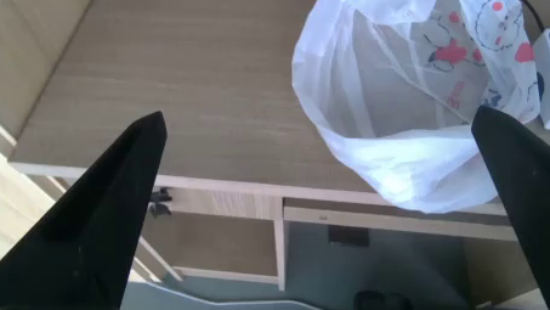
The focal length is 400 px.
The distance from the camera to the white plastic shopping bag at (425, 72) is 20.5 in.
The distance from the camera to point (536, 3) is 23.4 in.
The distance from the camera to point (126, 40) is 21.7 in.
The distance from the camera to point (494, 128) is 4.4 in.
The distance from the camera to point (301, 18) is 22.7 in.
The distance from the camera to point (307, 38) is 19.1 in.
